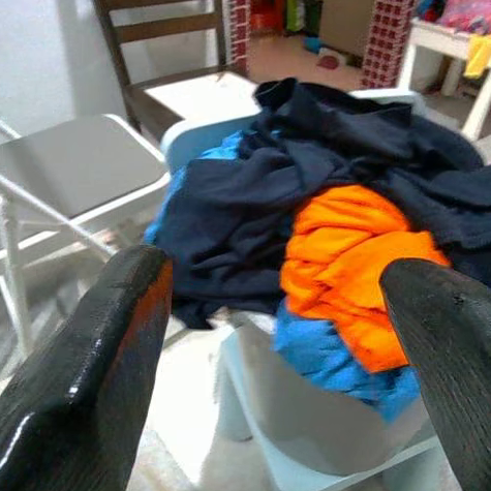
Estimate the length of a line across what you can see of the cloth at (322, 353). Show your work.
Physical span ≈ 10.8 cm
Edge pixels: (276, 327), (409, 402)
Span in pixels = √((409 - 276)² + (402 - 327)²) = 153 px
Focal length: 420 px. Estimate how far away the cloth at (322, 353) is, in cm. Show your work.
Depth = focal length · physical span / span in pixels = 420 · 10.8 / 153 = 29.6 cm
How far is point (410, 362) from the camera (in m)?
0.09
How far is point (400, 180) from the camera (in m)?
0.43
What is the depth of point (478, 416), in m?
0.07
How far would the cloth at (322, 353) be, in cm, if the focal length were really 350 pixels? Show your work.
Depth = focal length · physical span / span in pixels = 350 · 10.8 / 153 = 24.7 cm
